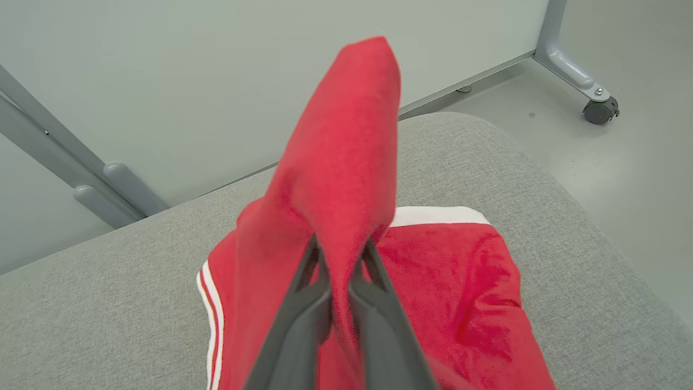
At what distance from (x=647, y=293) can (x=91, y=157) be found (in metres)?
0.699

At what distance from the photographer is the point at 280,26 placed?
51.6cm

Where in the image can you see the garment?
[342,170]

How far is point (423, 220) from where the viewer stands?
10.22 inches

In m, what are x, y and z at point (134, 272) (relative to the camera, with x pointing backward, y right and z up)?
(-0.296, -0.188, -0.069)

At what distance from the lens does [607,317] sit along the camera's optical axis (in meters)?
0.225

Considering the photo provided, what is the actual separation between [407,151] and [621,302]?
0.621ft

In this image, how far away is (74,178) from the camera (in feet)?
1.811

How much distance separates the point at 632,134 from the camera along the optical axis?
0.784 metres

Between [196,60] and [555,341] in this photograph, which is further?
[196,60]

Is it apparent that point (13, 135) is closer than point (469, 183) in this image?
No

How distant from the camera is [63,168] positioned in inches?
20.94

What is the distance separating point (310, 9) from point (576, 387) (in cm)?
52.6

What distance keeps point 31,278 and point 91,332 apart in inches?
4.49

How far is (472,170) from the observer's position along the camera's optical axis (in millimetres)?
303

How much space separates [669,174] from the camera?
0.717 metres

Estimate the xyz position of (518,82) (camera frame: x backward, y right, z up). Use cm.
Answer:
(-87.6, 41.5, 27.2)

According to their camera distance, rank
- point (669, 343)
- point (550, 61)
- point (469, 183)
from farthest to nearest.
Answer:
point (550, 61) > point (469, 183) > point (669, 343)
